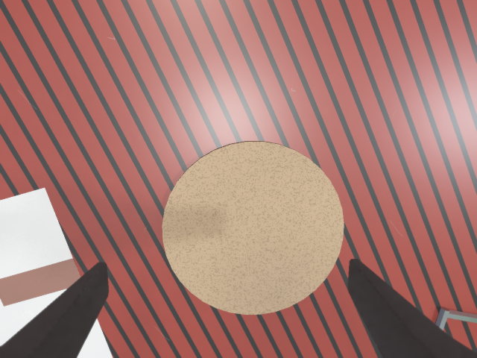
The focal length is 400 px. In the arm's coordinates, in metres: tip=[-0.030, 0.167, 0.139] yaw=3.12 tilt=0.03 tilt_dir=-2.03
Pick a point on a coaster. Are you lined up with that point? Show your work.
Coaster: pixel (253, 227)
Where the gripper would land: (227, 222)
Offset right in the picture ≈ 0.014 m
Offset up in the picture ≈ -0.004 m
Picture right, in the arm's axes = (cos(yaw), sin(yaw)) = (cos(3.12), sin(3.12)) = (-1.000, 0.022)
Picture up, in the arm's axes = (-sin(yaw), cos(yaw)) = (-0.022, -1.000)
Move = offset right · picture right + offset up · picture up = 0.014 · (-1.000, 0.022) + (-0.004) · (-0.022, -1.000) = (-0.014, 0.004) m
Goal = tip + move = (-0.030, 0.167) + (-0.014, 0.004) = (-0.044, 0.171) m
Length of the move = √((-0.014)² + 0.004²) = 0.015 m
Lined up (within 0.02 m)? 0.015 < 0.02, so yes
